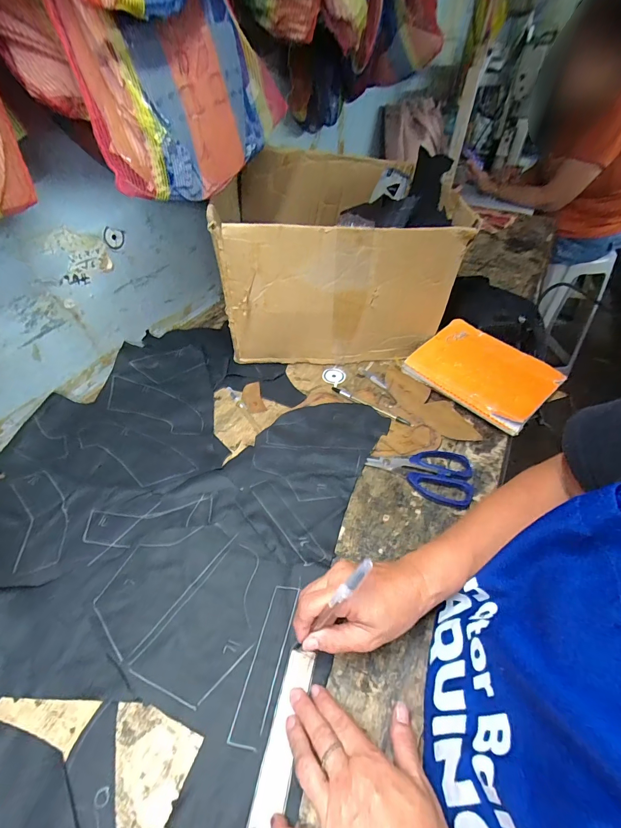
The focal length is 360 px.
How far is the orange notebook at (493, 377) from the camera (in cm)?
57.1
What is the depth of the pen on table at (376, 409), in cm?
55.7
